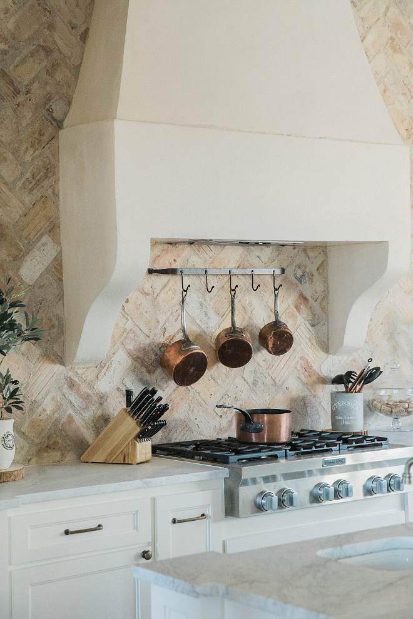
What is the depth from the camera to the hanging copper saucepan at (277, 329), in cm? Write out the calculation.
Edge pixels: (273, 273), (290, 348)
Actual size parallel to the image plane: about 37.4 cm
Apparent size = sqrt((290 - 273)^2 + (348 - 273)^2) = 77 px
Focal length: about 730 px
Depth = focal length * actual size / apparent size = 730 * 37.4 / 77 = 354.6 cm
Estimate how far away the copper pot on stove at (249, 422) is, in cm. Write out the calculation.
Edge pixels: (216, 407), (291, 413)
Actual size parallel to the image plane: about 32.2 cm
Apparent size = sqrt((291 - 216)^2 + (413 - 407)^2) = 75 px
Depth = focal length * actual size / apparent size = 730 * 32.2 / 75 = 313.4 cm
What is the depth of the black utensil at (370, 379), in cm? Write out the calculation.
Edge pixels: (357, 390), (382, 370)
Actual size parallel to the image plane: about 16.0 cm
Apparent size = sqrt((382 - 357)^2 + (390 - 370)^2) = 32 px
Depth = focal length * actual size / apparent size = 730 * 16.0 / 32 = 365.0 cm
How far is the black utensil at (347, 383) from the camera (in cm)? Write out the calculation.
Edge pixels: (347, 371), (346, 393)
Actual size parallel to the image plane: about 11.2 cm
Apparent size = sqrt((347 - 346)^2 + (393 - 371)^2) = 22 px
Depth = focal length * actual size / apparent size = 730 * 11.2 / 22 = 371.6 cm
